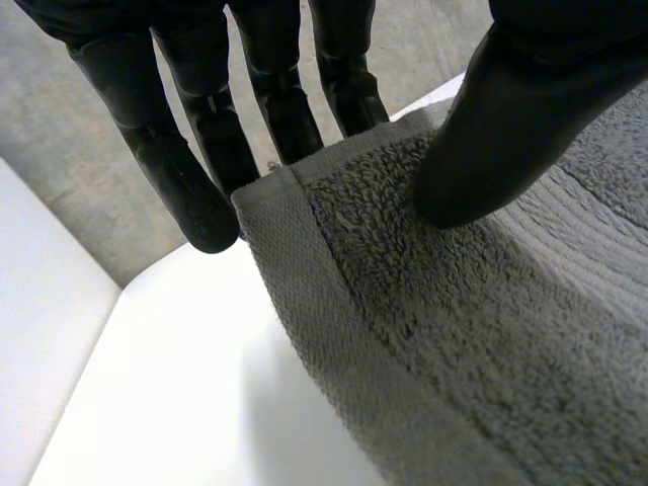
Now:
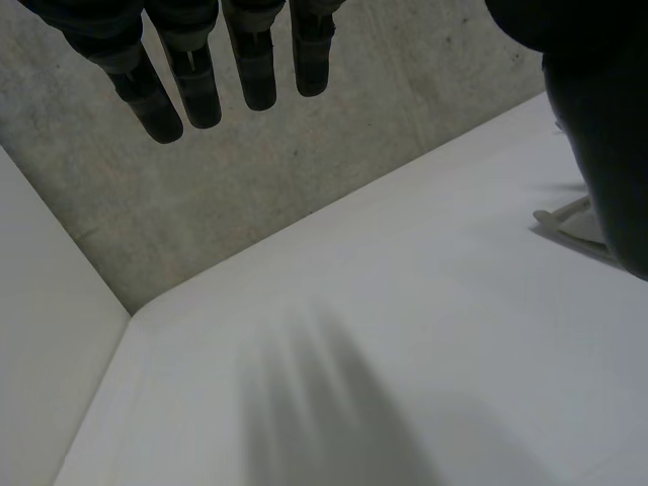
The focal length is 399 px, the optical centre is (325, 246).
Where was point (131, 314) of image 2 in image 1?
[121, 287]
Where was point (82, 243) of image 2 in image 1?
[56, 208]
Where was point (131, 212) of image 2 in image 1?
[109, 167]
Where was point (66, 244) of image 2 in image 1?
[34, 208]
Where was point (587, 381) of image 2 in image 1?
out of view
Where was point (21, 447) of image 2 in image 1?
out of view
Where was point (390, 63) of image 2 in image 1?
out of view
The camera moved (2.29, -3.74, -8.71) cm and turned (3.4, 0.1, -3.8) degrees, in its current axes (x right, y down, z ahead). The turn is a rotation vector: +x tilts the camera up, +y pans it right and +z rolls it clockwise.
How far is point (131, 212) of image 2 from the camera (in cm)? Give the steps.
In image 1: (109, 167)
Lens distortion: small
With the camera's turn undone = (109, 167) rotated by (-3.4, -0.1, 3.8) degrees = (115, 177)
Shift in y = 177 - 212 = -35 px
Pixels from centre = 177 - 246 = -69 px
Depth = (focal length * move down - pixels from centre * move ahead) / shift = (399 * (-3.74) - (-69) * (-8.71)) / (-35) = (-1492.26 - 600.99) / (-35) = -2093.25 / (-35) = 59.8 cm
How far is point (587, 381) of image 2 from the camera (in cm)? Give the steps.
In image 1: out of view, so can't triangulate
Estimated depth ≈ 21.1 cm
